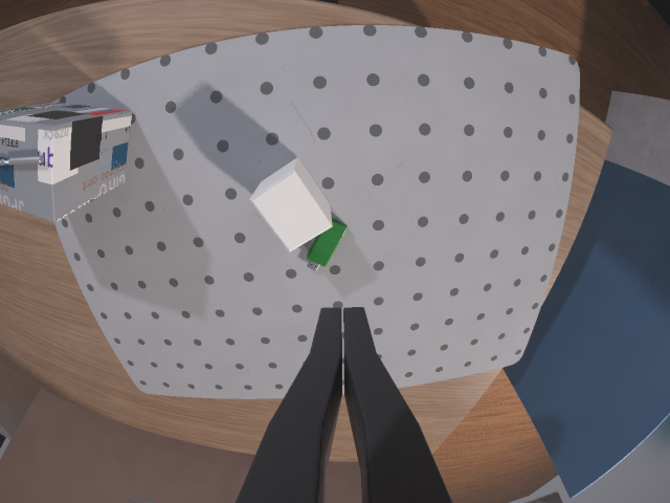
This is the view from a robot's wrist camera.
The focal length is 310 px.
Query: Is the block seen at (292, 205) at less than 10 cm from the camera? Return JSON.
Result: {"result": false}
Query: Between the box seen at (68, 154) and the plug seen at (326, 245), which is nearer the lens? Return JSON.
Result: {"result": "box"}
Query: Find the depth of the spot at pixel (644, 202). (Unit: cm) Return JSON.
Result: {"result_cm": 32.4}
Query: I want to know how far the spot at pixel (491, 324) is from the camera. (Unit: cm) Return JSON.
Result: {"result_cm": 26.7}
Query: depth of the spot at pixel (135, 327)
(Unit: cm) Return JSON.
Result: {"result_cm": 24.7}
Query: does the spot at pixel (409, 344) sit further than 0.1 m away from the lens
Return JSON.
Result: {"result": true}
